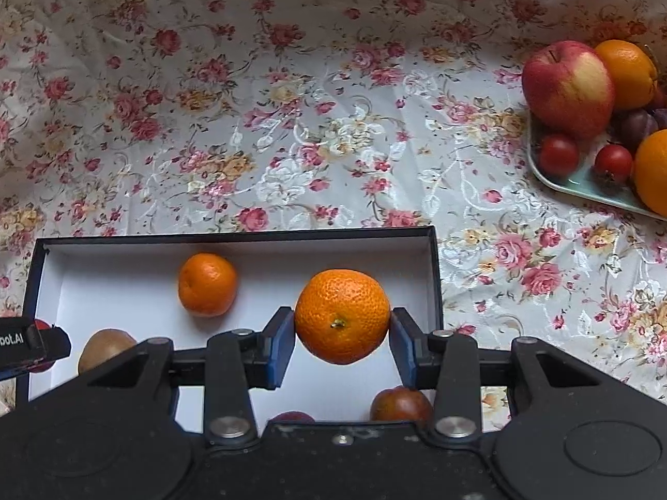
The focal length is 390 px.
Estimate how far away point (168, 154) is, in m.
0.328
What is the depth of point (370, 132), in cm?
30.3
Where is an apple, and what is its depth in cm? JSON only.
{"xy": [565, 81], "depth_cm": 22.2}
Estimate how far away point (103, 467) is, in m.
0.040
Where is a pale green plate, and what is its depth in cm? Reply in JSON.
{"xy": [580, 184], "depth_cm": 25.7}
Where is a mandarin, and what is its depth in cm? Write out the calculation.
Location: (341, 311)
Edges: (332, 363), (351, 270)
Size in pixels = sqrt((351 - 332)^2 + (363 - 270)^2) = 95 px
Physical size: about 3.4 cm
Depth = focal length * physical size / size in pixels = 390 * 3.4 / 95 = 14.0 cm
